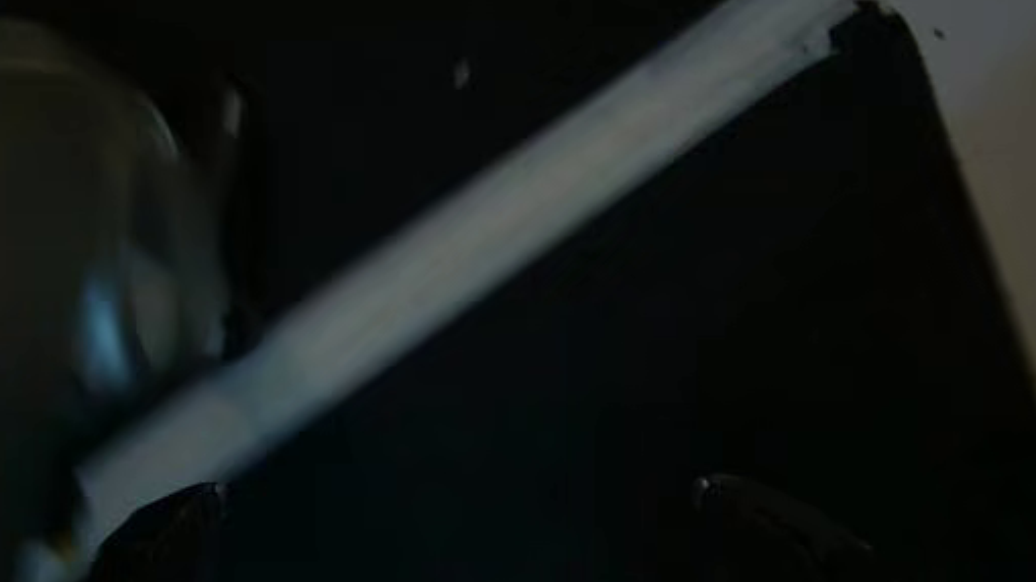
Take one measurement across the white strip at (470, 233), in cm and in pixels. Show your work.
True size ≈ 6.6 cm
Edges: (446, 199), (503, 279)
Size in pixels = sqrt((503 - 446)^2 + (279 - 199)^2) = 98 px
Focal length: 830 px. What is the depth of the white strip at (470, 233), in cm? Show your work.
Depth = focal length * true size / size in pixels = 830 * 6.6 / 98 = 55.9 cm
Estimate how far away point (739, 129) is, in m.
0.545
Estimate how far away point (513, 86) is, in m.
0.540
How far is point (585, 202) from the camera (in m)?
0.555
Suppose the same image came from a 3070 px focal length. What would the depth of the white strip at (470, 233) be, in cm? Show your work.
Depth = focal length * true size / size in pixels = 3070 * 6.6 / 98 = 206.8 cm
